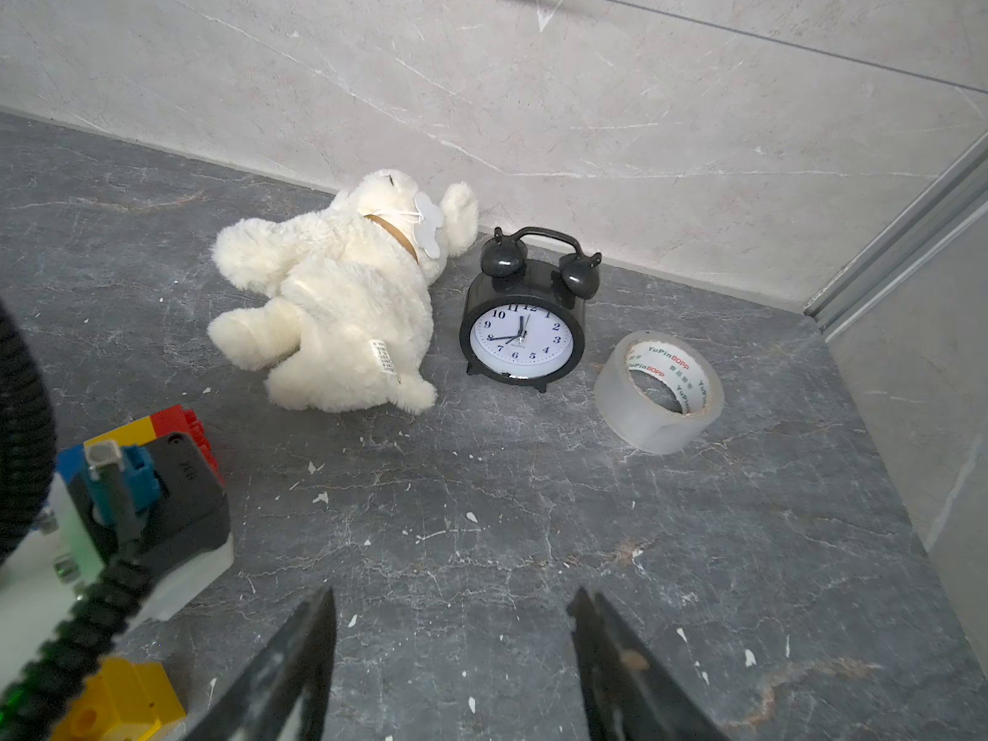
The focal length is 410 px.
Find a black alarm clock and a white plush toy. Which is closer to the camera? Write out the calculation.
Black alarm clock: at (522, 322), depth ≈ 31.6 cm
White plush toy: at (340, 307), depth ≈ 25.5 cm
Depths: 25.5 < 31.6
Answer: white plush toy
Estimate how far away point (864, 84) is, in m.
0.378
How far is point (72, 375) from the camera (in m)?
0.327
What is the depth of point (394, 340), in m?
0.283
